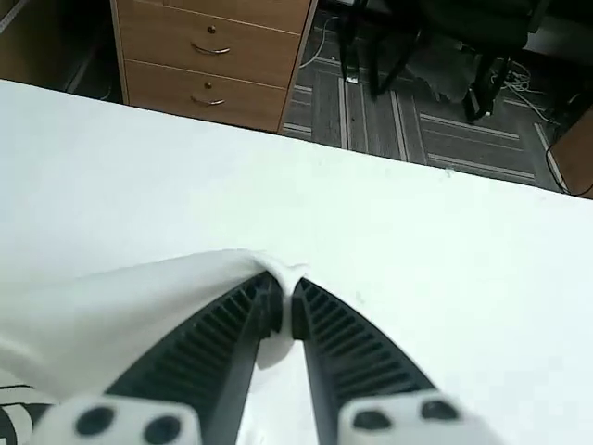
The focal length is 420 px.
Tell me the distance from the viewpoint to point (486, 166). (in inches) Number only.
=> 64.3
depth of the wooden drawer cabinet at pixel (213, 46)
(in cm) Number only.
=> 117.9
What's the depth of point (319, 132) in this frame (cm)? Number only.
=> 152.8
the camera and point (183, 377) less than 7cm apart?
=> no
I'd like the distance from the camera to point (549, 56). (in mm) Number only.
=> 2011
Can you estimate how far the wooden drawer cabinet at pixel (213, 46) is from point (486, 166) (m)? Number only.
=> 1.103
